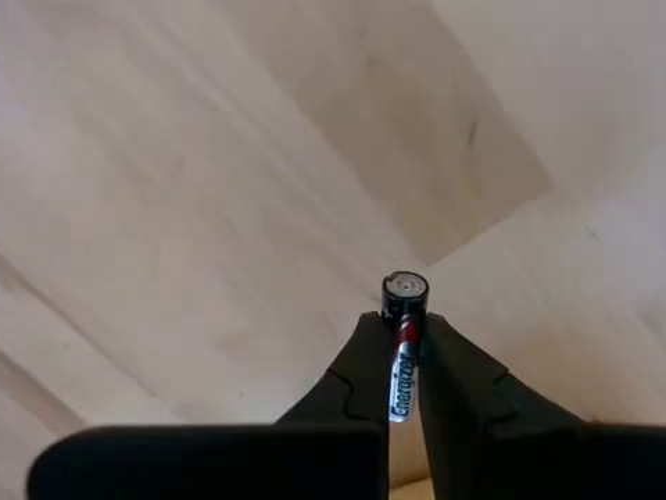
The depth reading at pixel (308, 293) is 0.167 m.
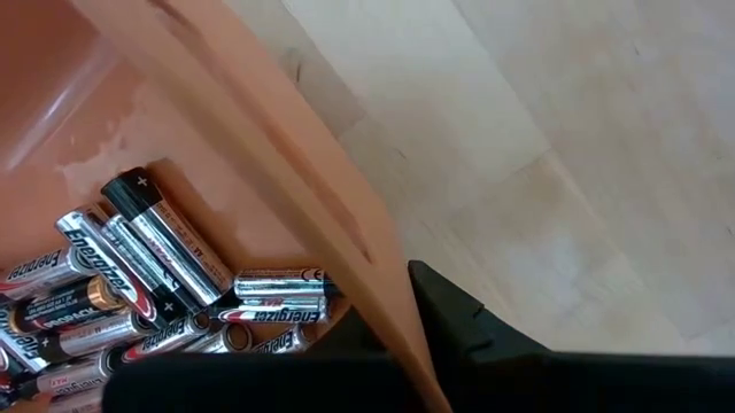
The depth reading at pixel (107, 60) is 0.131 m.
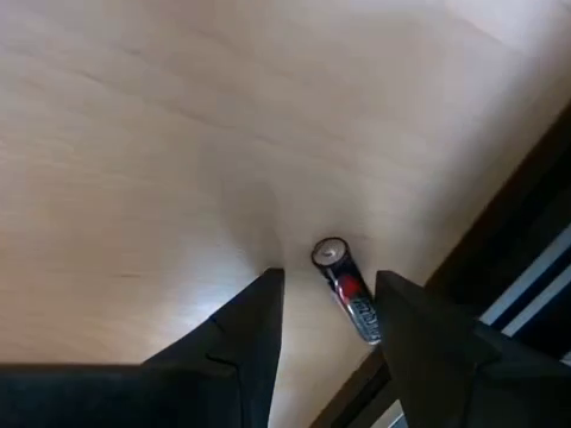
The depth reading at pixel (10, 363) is 0.109 m.
